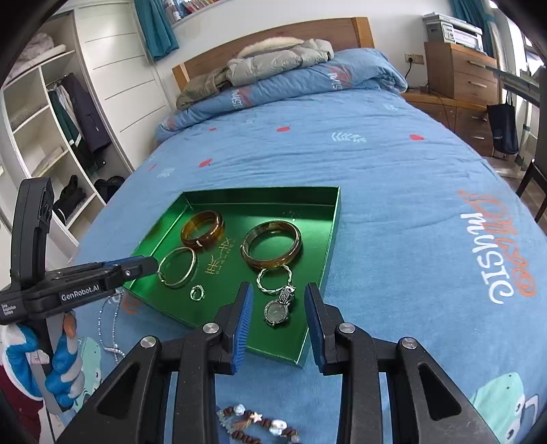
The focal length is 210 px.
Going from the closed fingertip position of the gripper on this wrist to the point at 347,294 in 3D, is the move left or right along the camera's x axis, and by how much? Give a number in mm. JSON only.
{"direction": "right", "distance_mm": 68}

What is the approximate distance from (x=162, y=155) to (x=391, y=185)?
3.100 feet

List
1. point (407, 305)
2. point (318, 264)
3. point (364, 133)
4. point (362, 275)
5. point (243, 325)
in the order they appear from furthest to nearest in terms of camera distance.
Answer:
point (364, 133) > point (318, 264) > point (362, 275) > point (407, 305) > point (243, 325)

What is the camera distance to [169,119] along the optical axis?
3.573 ft

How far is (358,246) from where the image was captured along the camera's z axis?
237mm

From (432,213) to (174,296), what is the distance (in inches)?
14.64

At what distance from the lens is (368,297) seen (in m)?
0.19

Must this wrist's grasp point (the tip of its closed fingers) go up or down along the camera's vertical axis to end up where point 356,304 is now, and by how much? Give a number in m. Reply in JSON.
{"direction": "down", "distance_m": 0.034}

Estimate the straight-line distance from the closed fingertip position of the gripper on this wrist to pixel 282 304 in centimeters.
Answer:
7.4

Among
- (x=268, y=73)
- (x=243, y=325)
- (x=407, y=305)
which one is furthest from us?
(x=268, y=73)

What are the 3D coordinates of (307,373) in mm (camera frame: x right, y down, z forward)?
(25, 124, 155)

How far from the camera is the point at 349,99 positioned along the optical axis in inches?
29.45

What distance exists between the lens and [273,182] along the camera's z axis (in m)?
0.39

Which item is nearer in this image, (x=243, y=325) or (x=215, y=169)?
(x=243, y=325)

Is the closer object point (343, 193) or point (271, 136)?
point (343, 193)

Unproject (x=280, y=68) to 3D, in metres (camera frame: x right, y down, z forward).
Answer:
(0.008, -0.865, 0.859)

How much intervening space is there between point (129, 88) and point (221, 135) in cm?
123.4

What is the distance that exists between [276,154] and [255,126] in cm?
31.7

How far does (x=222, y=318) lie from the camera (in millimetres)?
86

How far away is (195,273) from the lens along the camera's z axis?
0.27 meters

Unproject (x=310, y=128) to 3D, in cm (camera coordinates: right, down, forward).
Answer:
(9.4, -30.5, 55.5)

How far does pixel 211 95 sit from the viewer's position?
1002 mm

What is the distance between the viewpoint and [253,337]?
19.0 cm

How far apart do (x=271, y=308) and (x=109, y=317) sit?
0.29 meters

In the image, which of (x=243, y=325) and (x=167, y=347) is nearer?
(x=167, y=347)

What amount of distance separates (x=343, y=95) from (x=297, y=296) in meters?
0.99

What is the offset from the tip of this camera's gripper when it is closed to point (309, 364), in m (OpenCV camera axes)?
(0.026, 0.081, 0.031)
